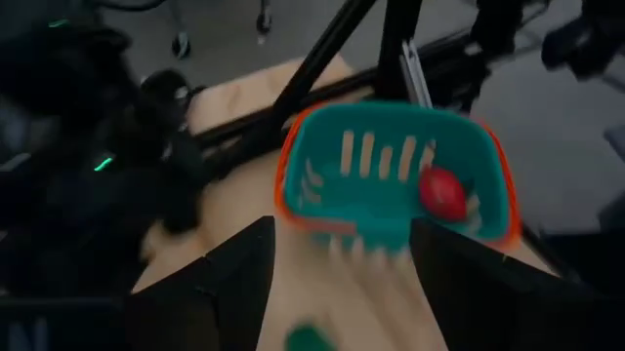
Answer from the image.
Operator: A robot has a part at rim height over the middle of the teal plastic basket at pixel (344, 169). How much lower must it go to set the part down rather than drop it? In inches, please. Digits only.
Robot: 3.5
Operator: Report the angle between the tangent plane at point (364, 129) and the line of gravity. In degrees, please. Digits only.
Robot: 15
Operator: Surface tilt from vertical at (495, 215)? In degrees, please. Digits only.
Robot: 7
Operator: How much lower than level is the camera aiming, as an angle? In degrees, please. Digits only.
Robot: 56
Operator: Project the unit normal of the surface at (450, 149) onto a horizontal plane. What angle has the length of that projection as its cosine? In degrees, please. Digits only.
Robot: 24
